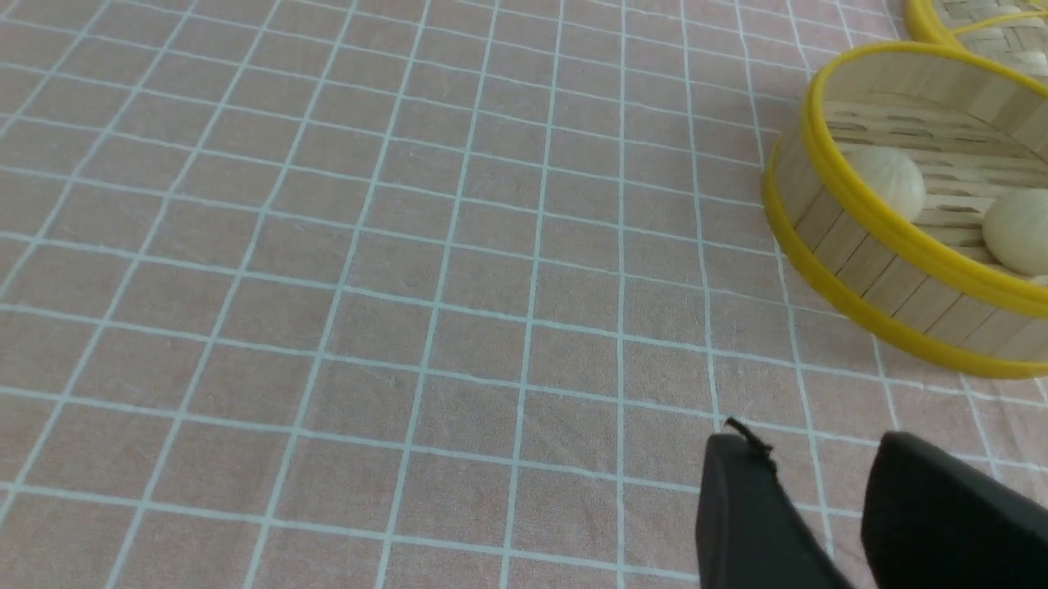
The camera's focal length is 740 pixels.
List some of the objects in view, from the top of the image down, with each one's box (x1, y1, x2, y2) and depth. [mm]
- yellow rimmed round basket: [763, 43, 1048, 379]; 515 mm
- white egg: [846, 146, 926, 222]; 402 mm

